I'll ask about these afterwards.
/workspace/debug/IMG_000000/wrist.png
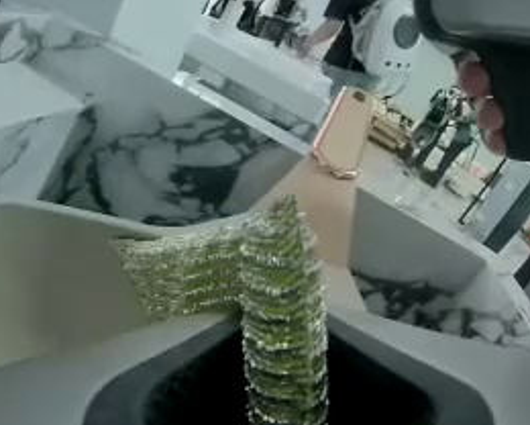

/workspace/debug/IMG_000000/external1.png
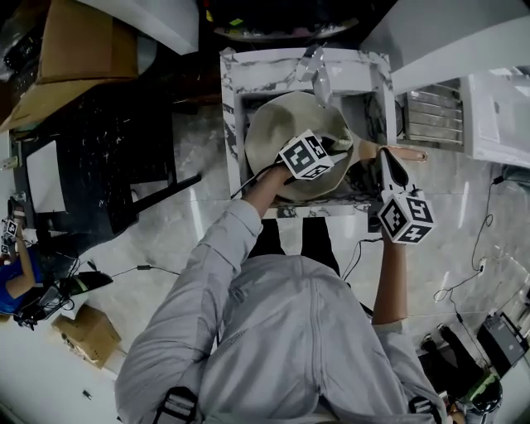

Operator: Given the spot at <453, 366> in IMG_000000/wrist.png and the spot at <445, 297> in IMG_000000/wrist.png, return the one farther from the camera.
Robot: The spot at <445, 297> in IMG_000000/wrist.png sits farther back.
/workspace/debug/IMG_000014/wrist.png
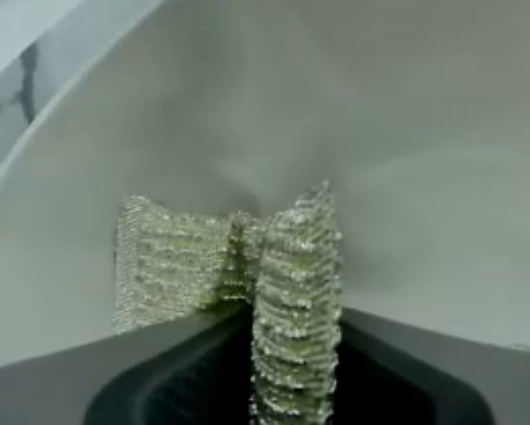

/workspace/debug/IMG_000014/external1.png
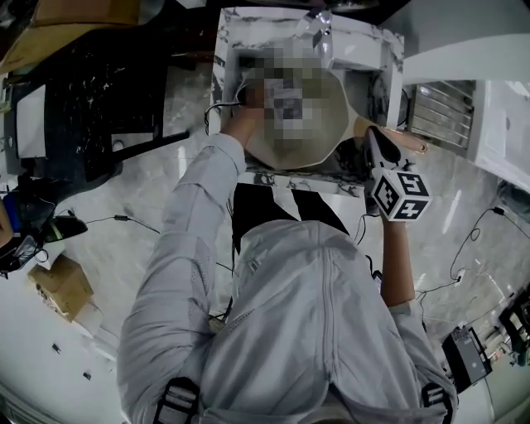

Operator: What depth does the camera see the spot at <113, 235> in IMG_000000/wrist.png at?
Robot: Depth: 11.7 cm.
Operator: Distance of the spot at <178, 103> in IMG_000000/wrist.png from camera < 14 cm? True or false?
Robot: False
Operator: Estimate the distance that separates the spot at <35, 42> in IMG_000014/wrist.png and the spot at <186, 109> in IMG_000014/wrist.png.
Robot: roughly 5.5 cm
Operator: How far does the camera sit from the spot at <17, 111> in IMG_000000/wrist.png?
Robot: It's 15.5 cm away.
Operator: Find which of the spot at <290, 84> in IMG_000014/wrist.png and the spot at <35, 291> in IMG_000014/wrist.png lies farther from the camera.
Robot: It would be the spot at <290, 84> in IMG_000014/wrist.png.
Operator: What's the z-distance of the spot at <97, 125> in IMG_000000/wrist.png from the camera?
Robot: The camera is 22.6 cm from the spot at <97, 125> in IMG_000000/wrist.png.
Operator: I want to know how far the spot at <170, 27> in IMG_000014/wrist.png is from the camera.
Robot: I'd estimate 7.7 cm.
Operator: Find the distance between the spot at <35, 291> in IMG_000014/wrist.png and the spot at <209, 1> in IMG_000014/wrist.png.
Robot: My estimate is 9.8 cm.
